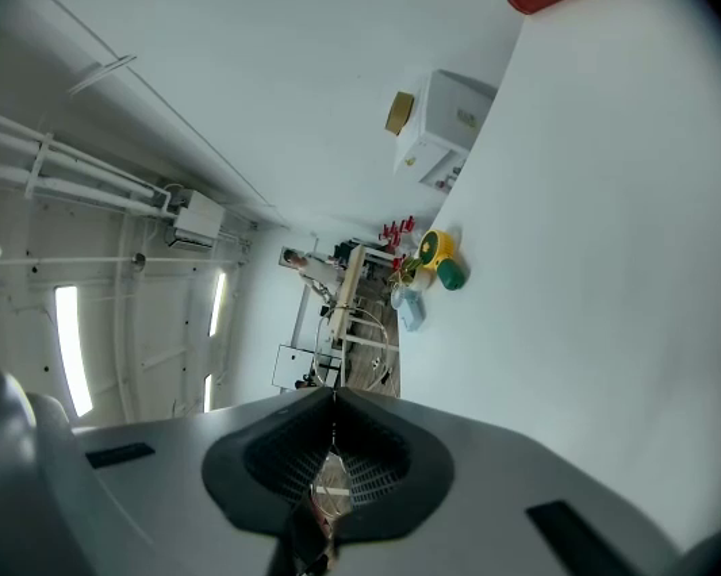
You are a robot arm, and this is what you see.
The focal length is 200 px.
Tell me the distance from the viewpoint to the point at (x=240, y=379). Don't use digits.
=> Four hundred sixty-six centimetres.
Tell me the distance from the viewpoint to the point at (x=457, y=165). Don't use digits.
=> Fifty-seven centimetres.
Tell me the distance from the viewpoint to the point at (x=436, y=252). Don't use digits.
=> Thirty-seven centimetres.
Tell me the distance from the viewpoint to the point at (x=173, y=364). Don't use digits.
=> Three hundred centimetres.
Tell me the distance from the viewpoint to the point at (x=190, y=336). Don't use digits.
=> Three hundred forty-eight centimetres.
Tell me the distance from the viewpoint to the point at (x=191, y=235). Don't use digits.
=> Two hundred twenty-five centimetres.
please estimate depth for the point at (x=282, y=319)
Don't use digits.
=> Four hundred eighty-four centimetres.
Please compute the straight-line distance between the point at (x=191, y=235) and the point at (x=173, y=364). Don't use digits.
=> Two hundred seventy-eight centimetres.
